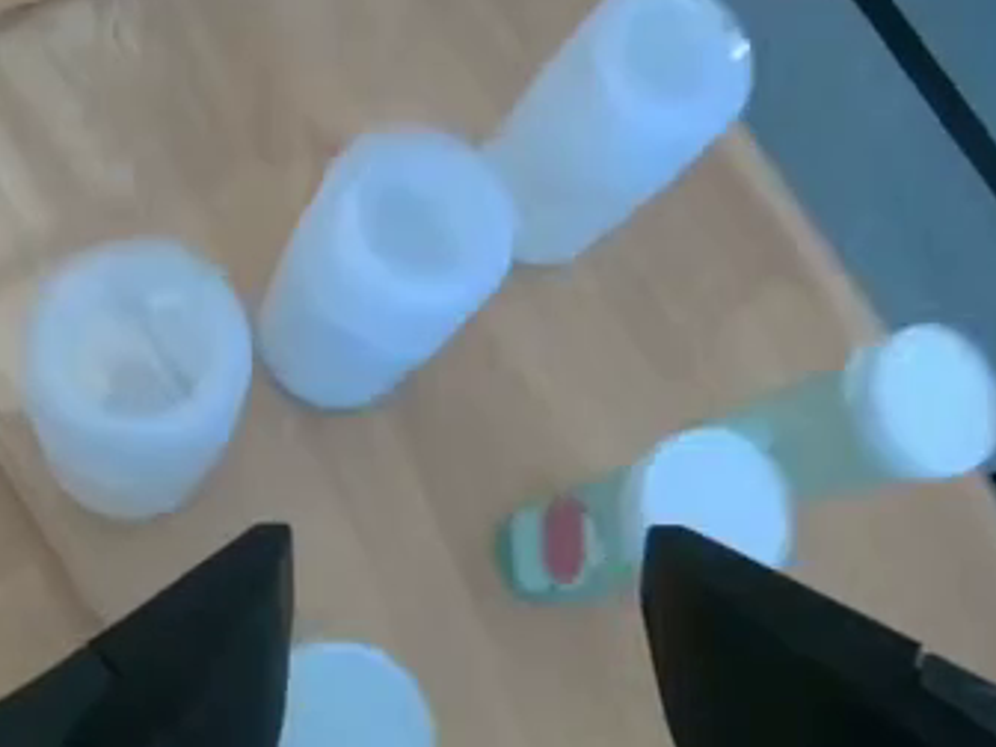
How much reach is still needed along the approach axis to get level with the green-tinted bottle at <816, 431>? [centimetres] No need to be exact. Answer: about 7 centimeters
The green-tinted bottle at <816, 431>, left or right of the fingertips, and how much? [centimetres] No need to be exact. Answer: right: 7 centimeters
